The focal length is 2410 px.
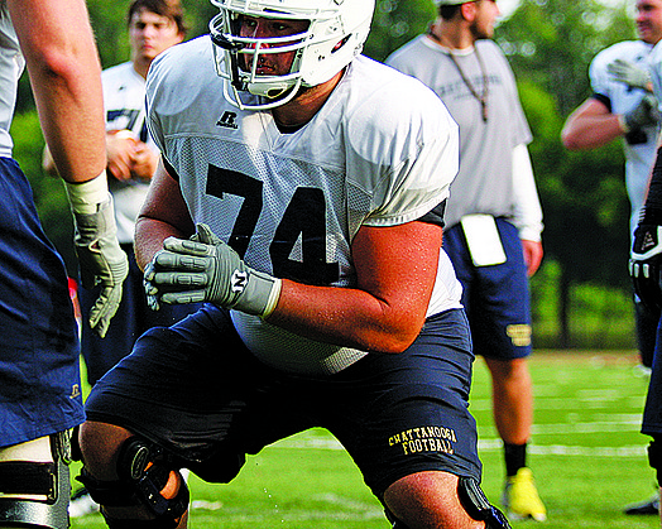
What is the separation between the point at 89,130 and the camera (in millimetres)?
4898

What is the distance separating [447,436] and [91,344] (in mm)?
5249

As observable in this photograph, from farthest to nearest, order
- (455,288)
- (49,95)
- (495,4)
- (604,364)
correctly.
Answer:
1. (604,364)
2. (495,4)
3. (455,288)
4. (49,95)

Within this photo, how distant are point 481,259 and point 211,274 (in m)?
6.23

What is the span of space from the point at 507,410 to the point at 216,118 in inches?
233

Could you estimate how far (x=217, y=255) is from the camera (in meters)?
4.99

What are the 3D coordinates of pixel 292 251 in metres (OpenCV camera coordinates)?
(-0.09, -0.03, 5.51)

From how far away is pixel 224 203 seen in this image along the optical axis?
5590 mm

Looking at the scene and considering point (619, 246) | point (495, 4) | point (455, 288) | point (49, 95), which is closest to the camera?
point (49, 95)

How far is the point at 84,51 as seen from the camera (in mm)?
4756

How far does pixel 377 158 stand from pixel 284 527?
5572 mm

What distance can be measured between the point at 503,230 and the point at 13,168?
21.6ft

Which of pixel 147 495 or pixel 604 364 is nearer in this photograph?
pixel 147 495

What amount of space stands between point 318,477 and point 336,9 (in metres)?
9.16

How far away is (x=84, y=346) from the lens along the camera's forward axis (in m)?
10.7

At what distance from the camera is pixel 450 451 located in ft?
17.2

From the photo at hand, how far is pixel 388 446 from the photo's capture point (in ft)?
17.3

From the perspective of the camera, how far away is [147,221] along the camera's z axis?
20.0 feet

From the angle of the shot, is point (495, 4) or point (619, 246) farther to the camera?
point (619, 246)

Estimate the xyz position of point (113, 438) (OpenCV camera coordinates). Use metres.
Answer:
(-0.51, 0.40, 5.59)

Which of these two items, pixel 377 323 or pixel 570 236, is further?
pixel 570 236

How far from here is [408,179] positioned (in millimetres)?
5171

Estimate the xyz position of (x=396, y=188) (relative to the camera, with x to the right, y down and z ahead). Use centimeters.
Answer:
(14, -16, 520)
